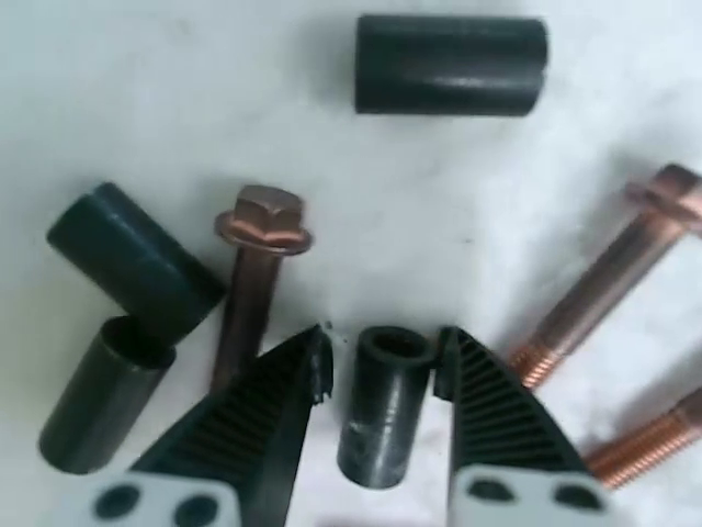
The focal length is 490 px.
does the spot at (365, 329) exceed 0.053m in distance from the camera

yes

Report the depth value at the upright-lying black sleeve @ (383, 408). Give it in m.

0.119m

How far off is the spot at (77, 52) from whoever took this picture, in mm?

102mm

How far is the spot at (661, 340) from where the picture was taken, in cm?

12.6cm

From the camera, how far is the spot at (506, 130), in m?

0.106m

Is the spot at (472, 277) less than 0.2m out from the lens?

yes

